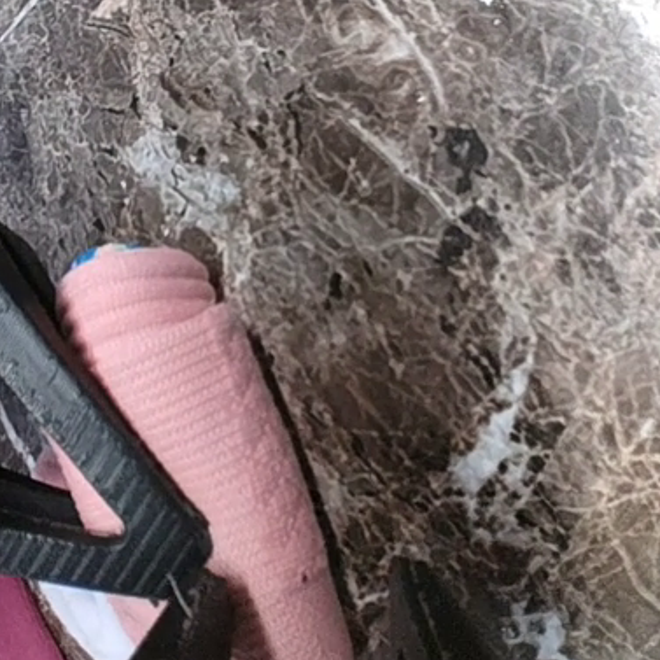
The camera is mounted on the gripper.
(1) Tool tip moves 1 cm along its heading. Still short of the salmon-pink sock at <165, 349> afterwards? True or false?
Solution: true
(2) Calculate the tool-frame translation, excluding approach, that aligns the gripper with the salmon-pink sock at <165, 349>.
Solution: 2.6 cm left, then 3.2 cm up.
